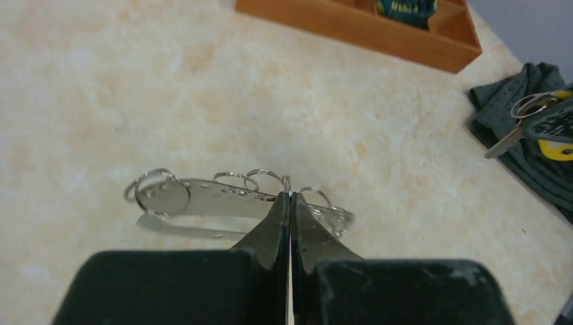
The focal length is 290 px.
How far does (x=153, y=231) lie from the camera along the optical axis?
0.239 meters

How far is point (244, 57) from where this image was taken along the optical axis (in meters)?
0.340

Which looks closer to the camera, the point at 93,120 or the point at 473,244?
the point at 93,120

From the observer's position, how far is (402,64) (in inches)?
16.67

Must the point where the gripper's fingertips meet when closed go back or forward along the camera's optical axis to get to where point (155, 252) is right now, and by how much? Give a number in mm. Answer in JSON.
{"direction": "back", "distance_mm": 114}

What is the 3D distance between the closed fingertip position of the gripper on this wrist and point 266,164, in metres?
0.148

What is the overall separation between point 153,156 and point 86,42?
140 mm

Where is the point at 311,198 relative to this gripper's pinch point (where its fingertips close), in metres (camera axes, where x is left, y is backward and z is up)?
(-0.020, -0.145, -0.016)

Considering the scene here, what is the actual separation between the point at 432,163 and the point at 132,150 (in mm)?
335

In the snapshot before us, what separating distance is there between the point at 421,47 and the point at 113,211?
1.383 ft

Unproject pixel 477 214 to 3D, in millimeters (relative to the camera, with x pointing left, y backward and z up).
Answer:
(-227, -353, -63)

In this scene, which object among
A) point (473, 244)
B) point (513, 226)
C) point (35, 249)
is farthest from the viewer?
point (513, 226)

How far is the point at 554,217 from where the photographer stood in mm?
393

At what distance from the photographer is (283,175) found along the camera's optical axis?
29.3 cm

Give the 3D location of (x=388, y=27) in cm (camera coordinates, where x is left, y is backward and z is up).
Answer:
(-12.7, -37.7, 17.5)

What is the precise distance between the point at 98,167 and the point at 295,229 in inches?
8.76

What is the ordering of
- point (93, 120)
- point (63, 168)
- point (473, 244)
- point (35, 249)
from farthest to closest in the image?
point (473, 244) > point (93, 120) > point (63, 168) > point (35, 249)

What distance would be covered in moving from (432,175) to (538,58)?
409 mm

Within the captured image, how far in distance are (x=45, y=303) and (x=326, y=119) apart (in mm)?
294

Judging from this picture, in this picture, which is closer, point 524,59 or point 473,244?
point 473,244

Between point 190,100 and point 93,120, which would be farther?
point 190,100

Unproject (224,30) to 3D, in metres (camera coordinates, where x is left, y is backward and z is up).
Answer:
(0.079, -0.347, 0.157)

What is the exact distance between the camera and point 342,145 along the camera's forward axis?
1.090 ft

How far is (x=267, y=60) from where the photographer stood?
1.143 feet

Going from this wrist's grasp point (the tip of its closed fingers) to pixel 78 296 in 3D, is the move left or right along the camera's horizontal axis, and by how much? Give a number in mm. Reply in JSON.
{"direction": "left", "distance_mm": 23}

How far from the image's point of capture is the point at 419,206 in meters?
0.331

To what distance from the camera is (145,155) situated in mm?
261
